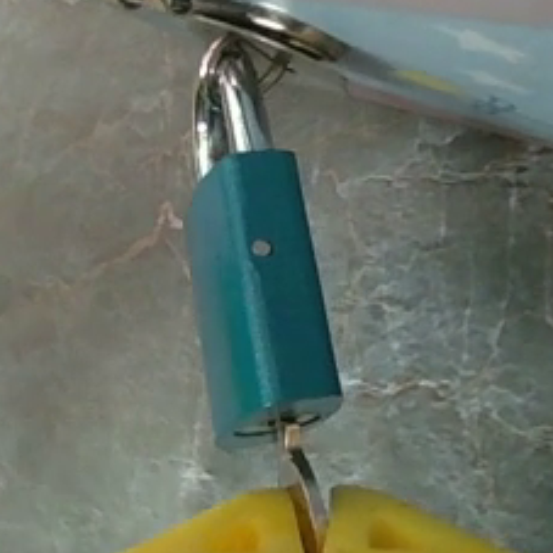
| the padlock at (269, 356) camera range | 0.085 m |
